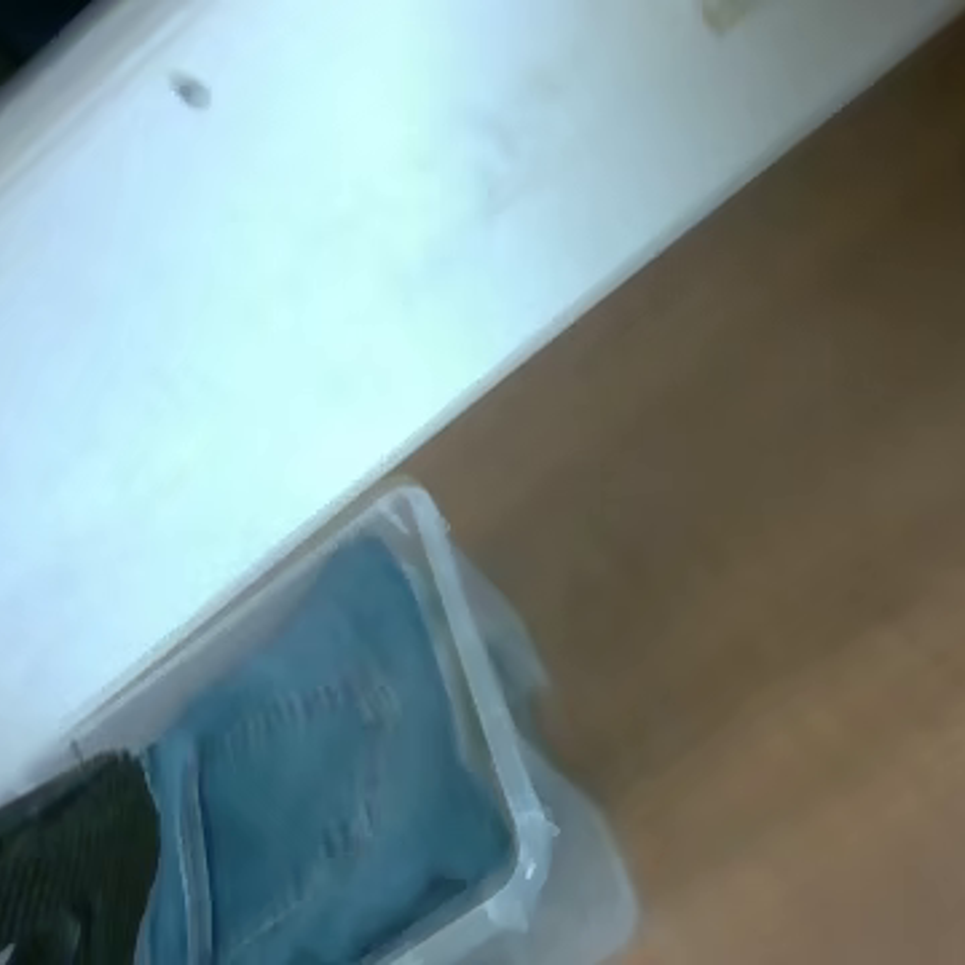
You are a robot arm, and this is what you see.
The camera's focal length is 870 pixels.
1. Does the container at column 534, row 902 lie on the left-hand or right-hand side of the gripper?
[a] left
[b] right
a
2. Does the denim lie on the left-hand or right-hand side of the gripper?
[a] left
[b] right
a
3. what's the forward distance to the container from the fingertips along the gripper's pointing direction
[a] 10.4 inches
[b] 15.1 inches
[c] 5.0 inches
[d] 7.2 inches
d
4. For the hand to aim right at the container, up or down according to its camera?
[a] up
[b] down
b
